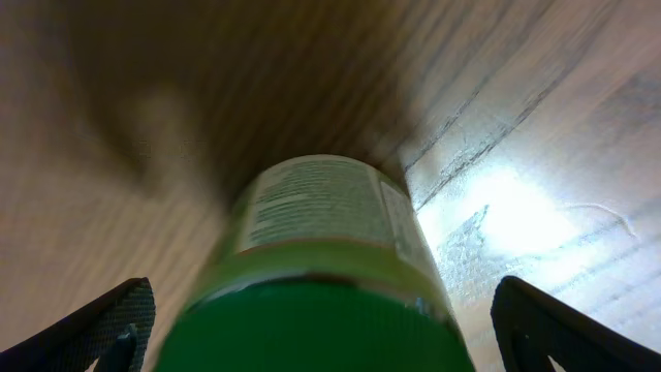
Who is nearer to the camera, the surface at (166, 270) or the surface at (349, 67)?
1: the surface at (166, 270)
2: the surface at (349, 67)
2: the surface at (349, 67)

Who is nearer to the camera, the surface at (379, 24) or the surface at (144, 261)?
1: the surface at (144, 261)
2: the surface at (379, 24)
2: the surface at (379, 24)

Who is nearer to the camera, the surface at (481, 34) or the surface at (546, 198)?
1: the surface at (546, 198)
2: the surface at (481, 34)
2: the surface at (481, 34)

How far away from the viewer does the surface at (289, 103) sit?
1: 4.8 cm
2: 10.5 cm
3: 2.2 cm
2: 10.5 cm

From the surface at (144, 261), how far is the surface at (289, 103)?
1: 17.4 cm
2: 9.0 cm
2: 9.0 cm

I'd like to know the distance between the surface at (481, 34) and the surface at (379, 24).
1: 1.9 cm
2: 0.9 cm
3: 1.3 cm
4: 2.9 cm
4: 2.9 cm

